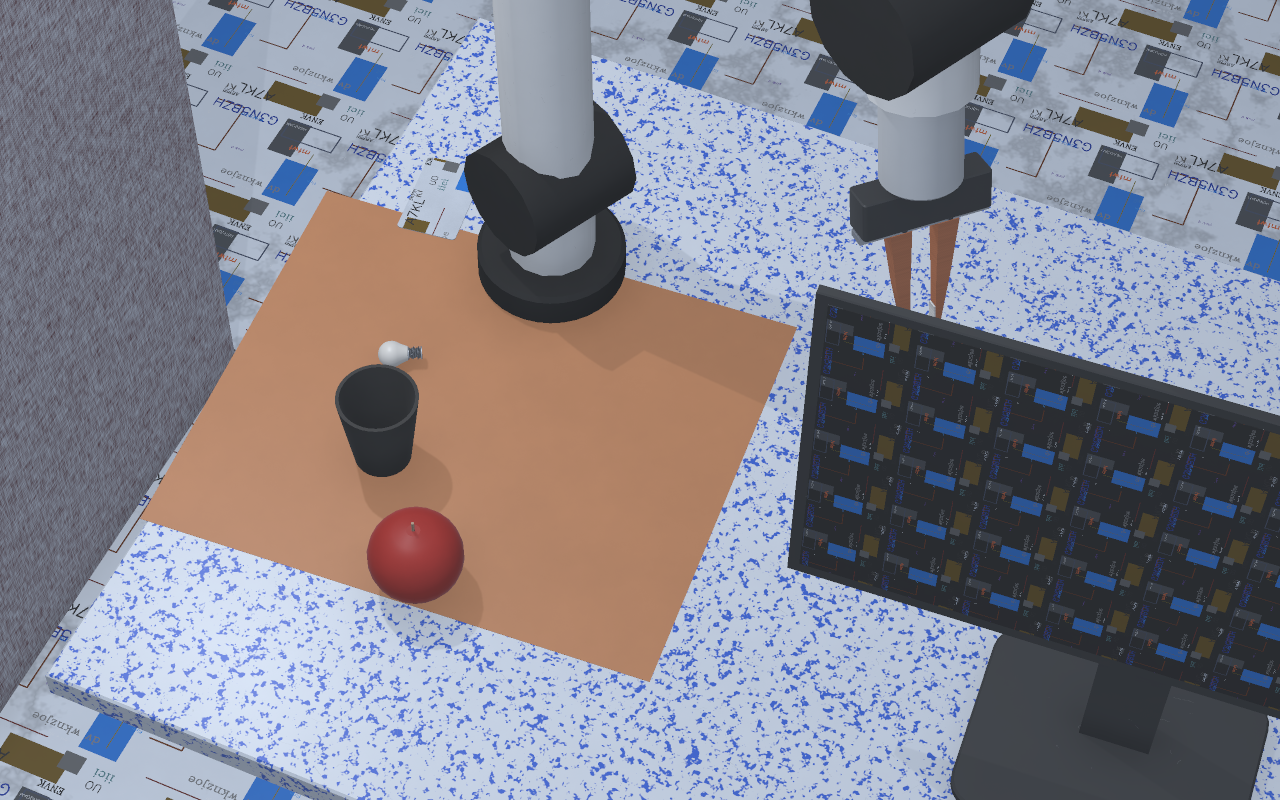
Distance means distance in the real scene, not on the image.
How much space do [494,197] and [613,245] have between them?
0.451 feet

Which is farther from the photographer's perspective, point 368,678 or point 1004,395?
point 368,678

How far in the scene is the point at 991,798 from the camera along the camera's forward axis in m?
2.056

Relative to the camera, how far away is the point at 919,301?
2.354 m

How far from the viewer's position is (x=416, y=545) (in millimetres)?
2114

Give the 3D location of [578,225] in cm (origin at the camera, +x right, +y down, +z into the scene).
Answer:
(-5.1, -14.6, 226.5)

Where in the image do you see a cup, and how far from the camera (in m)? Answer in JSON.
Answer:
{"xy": [379, 417], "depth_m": 2.247}

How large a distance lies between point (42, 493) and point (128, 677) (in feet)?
2.542

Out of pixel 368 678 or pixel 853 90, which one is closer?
pixel 368 678

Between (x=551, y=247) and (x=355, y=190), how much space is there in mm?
1140

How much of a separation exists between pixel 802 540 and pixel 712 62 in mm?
1617

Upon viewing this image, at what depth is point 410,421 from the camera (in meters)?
2.183

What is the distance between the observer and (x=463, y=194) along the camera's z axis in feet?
7.931

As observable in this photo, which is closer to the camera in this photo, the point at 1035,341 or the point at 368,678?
the point at 368,678

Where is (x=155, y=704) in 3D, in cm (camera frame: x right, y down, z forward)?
(-37.6, 23.6, 210.7)

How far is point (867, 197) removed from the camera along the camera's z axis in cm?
181.5

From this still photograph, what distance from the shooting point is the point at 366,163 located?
11.197ft

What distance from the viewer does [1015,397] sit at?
1781mm

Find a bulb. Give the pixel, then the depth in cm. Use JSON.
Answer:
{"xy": [397, 353], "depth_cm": 228.8}
